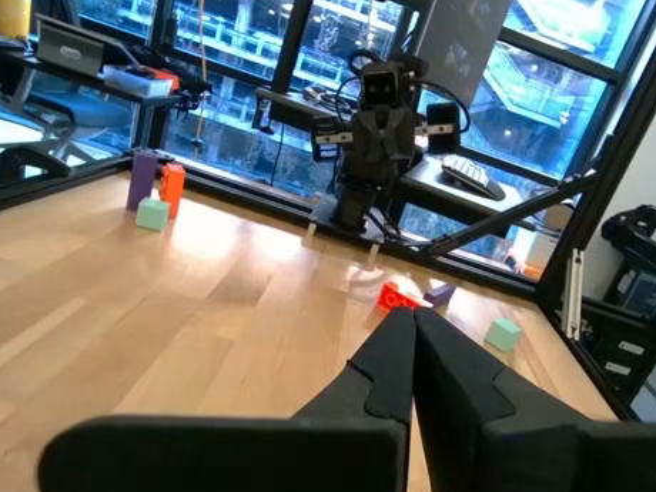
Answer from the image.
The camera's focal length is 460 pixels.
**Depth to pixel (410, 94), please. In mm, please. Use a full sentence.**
Pixel (410, 94) appears at a camera distance of 627 mm.

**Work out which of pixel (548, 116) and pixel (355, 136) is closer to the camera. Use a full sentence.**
Checking pixel (548, 116) against pixel (355, 136), the one with less depth is pixel (355, 136).

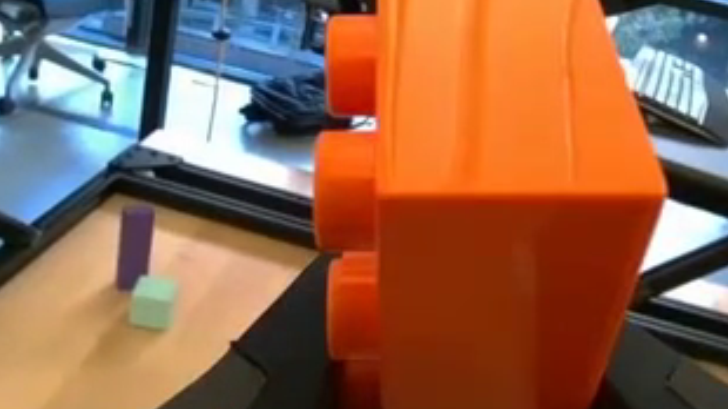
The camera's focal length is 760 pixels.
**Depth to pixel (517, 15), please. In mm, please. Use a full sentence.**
Pixel (517, 15) appears at a camera distance of 72 mm.

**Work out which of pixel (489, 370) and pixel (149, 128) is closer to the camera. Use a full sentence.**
Checking pixel (489, 370) against pixel (149, 128), the one with less depth is pixel (489, 370).

